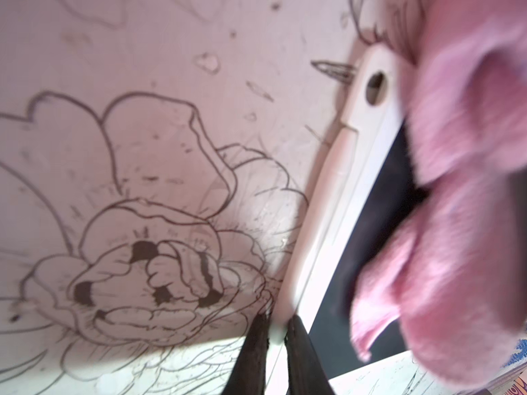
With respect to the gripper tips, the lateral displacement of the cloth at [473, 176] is 0.058 m to the right.
